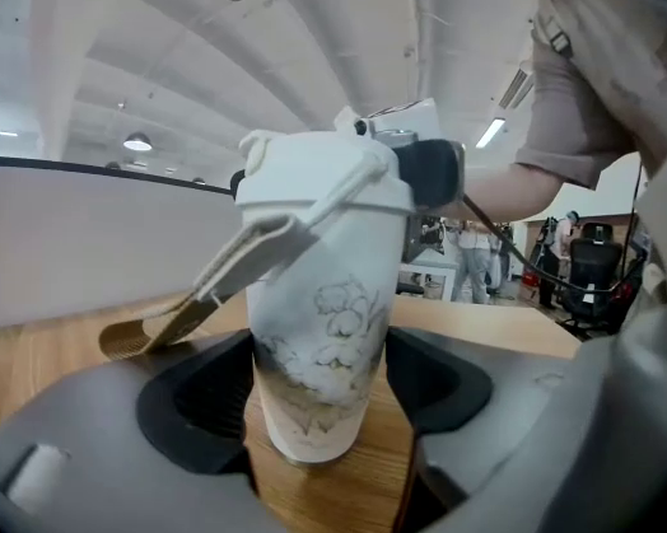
Given 1 metre, is pixel 201,80 nearer the camera than that? Yes or no?
No.

Give me the range from the camera to pixel 196,150. Give it in meters.
Approx. 4.7 metres.

is pixel 327,111 nearer to camera compared to pixel 232,164
Yes or no?
Yes.

Please report the distance between the lens and pixel 355,106. Give it in meters.
Approx. 3.3 metres.

Can you tell if pixel 234,155 is more than 10 metres away from the camera? Yes or no?
No.

